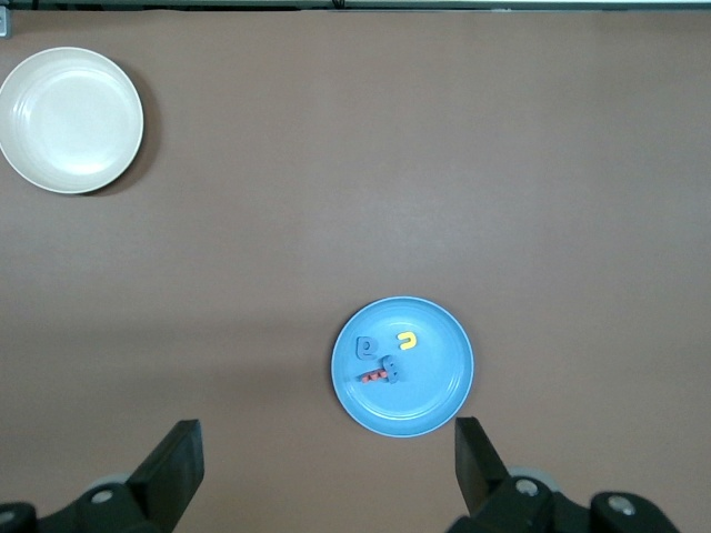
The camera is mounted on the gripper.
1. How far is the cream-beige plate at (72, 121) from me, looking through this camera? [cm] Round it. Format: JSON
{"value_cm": 60}
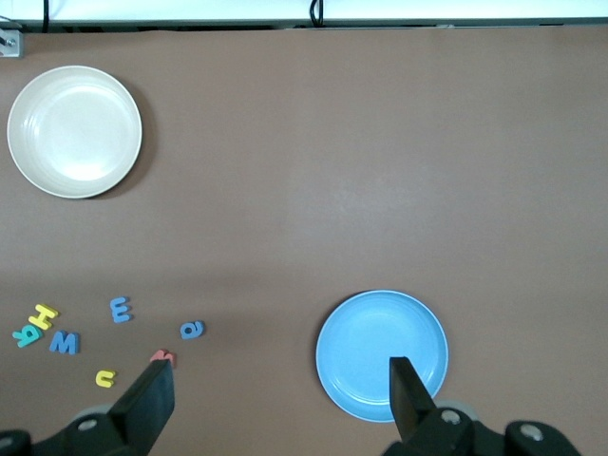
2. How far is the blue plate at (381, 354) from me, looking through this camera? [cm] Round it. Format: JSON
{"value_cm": 56}
